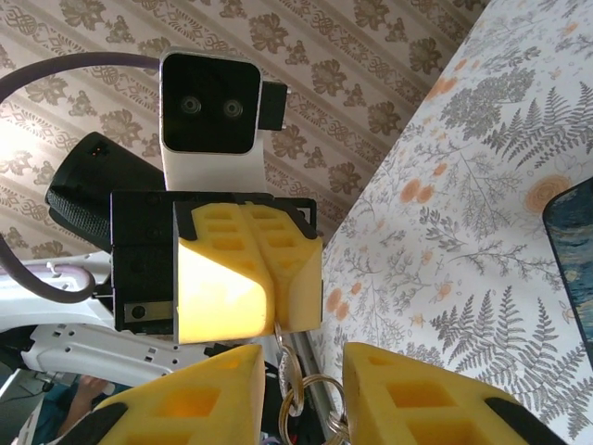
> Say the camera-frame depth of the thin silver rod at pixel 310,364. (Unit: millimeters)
The camera is 529 millimeters from the thin silver rod at pixel 310,364.
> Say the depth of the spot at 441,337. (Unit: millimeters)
The camera is 349 millimeters from the spot at 441,337.
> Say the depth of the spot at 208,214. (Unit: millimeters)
The camera is 139 millimeters from the spot at 208,214.
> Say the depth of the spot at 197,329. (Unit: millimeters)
The camera is 112 millimeters from the spot at 197,329.
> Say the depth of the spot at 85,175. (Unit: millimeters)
The camera is 213 millimeters from the spot at 85,175.
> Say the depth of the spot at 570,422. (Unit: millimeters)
The camera is 228 millimeters from the spot at 570,422.
